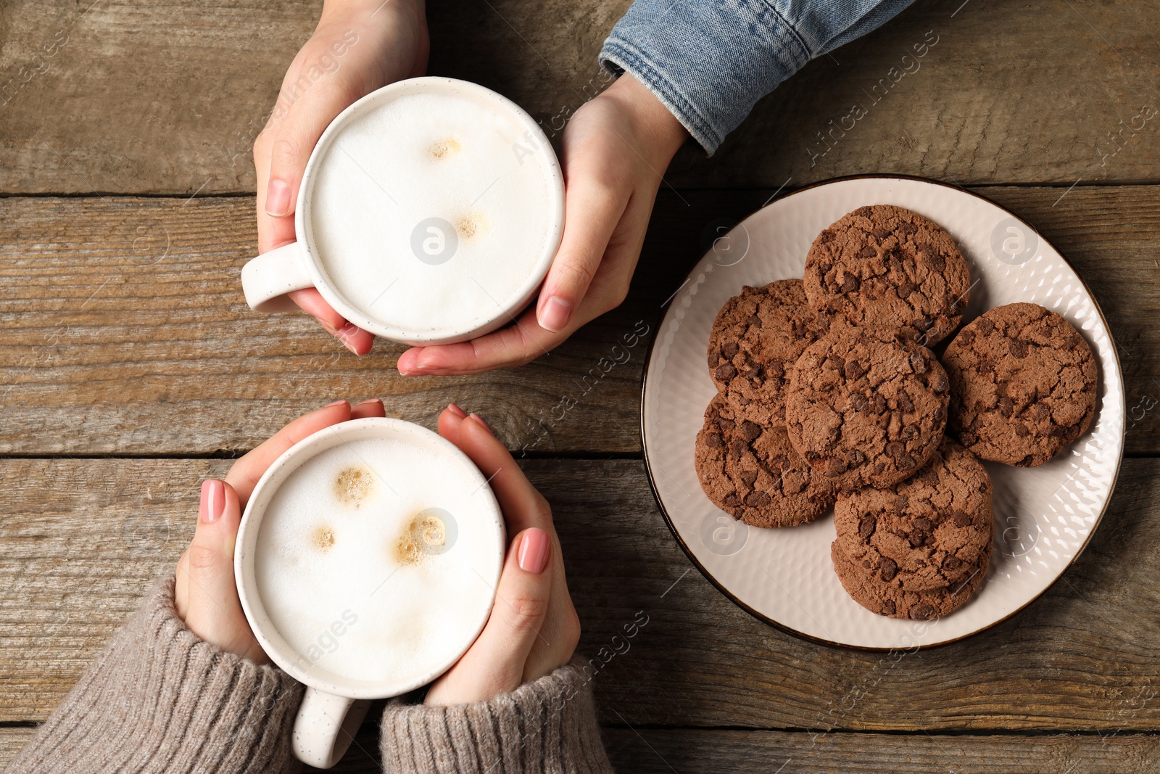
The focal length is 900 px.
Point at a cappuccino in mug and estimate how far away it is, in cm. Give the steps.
Position in the image: (367, 568)
Endpoints: (307, 762), (412, 425)
Apparent size = sqrt((412 - 307)^2 + (762 - 425)^2) = 353 px
True size ≈ 14.1 cm
Distance = focal length * true size / apparent size = 900 * 14.1 / 353 = 35.9 cm
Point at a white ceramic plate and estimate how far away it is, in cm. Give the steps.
Position in the image: (802, 553)
Endpoints: (641, 417), (1122, 427)
Apparent size = sqrt((1122 - 641)^2 + (427 - 417)^2) = 481 px
True size ≈ 22.6 cm
Distance = focal length * true size / apparent size = 900 * 22.6 / 481 = 42.3 cm
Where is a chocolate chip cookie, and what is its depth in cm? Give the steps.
Position in the image: (1020, 384)
Endpoints: (1018, 464), (1024, 303)
Apparent size = sqrt((1024 - 1018)^2 + (464 - 303)^2) = 161 px
True size ≈ 7.3 cm
Distance = focal length * true size / apparent size = 900 * 7.3 / 161 = 40.8 cm
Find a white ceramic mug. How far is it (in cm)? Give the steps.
Position in the image: (311, 269)
Endpoints: (246, 299), (554, 156)
Apparent size = sqrt((554 - 246)^2 + (299 - 156)^2) = 340 px
True size ≈ 13.2 cm
Distance = focal length * true size / apparent size = 900 * 13.2 / 340 = 34.9 cm
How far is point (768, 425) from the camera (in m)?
0.43
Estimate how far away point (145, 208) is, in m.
0.48
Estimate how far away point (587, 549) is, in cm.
46.5
